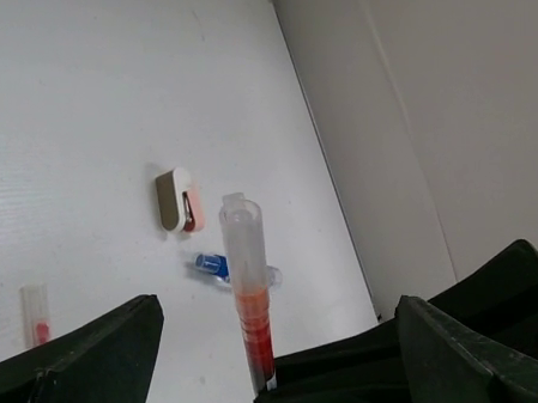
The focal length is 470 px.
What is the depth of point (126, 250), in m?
0.419
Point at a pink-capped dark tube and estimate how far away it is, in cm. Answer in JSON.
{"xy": [260, 335], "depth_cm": 15.5}
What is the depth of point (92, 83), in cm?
43.3
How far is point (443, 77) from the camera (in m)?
0.805
